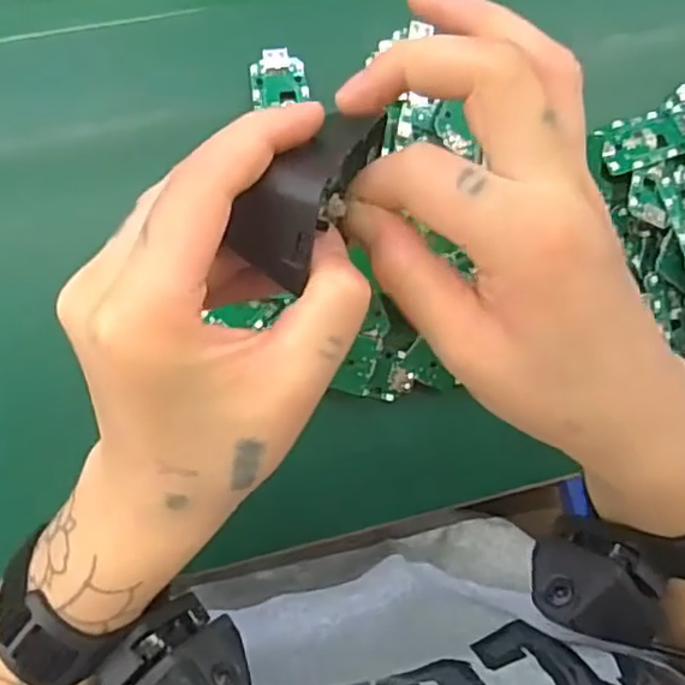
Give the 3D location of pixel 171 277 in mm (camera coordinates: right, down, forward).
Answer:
(-44, -17, 184)

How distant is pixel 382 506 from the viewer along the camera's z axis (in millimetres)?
416

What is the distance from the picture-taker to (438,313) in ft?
0.727

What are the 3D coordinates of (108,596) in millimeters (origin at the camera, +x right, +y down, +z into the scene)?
(-79, 85, 243)

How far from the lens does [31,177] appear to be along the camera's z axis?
0.378 metres

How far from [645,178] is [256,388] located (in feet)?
1.011

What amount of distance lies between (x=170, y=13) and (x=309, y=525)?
0.294 metres

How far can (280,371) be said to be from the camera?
8.09 inches

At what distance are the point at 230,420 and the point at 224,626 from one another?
4.45 inches

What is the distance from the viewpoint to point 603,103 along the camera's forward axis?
42.5 centimetres

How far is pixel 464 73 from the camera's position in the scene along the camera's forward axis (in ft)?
0.660

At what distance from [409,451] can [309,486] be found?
60mm

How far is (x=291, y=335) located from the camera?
20.6cm

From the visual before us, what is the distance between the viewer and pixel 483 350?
218 millimetres

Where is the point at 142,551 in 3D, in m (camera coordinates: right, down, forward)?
(-0.065, 0.067, 0.232)

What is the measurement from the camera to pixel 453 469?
40.8 cm
